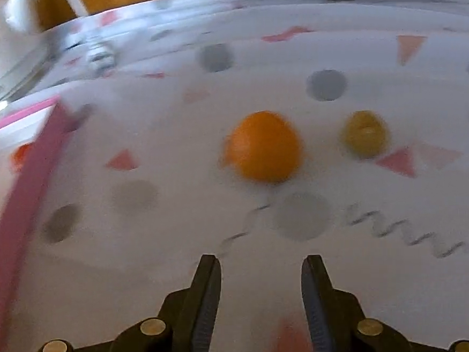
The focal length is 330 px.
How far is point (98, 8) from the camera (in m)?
0.41
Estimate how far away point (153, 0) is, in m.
0.36
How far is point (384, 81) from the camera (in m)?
0.23
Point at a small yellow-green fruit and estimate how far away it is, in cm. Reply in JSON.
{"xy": [367, 132], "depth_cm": 18.0}
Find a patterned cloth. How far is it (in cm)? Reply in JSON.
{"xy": [429, 231], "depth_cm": 15.2}
